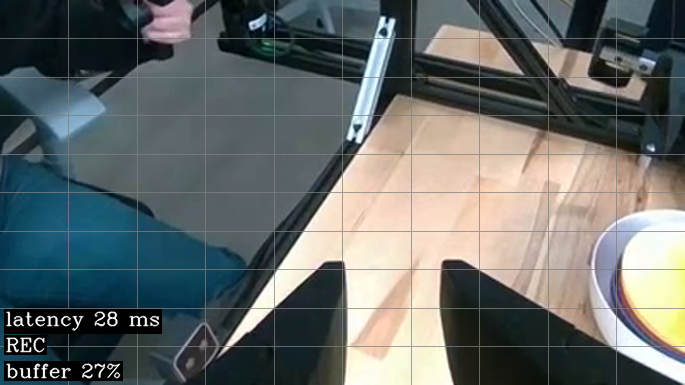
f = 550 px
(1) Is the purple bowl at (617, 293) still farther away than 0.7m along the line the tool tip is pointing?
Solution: no
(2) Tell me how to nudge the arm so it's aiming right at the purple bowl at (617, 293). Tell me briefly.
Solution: To face the purple bowl at (617, 293) head-on, the hand should translate 0.219m right and 0.188m down.
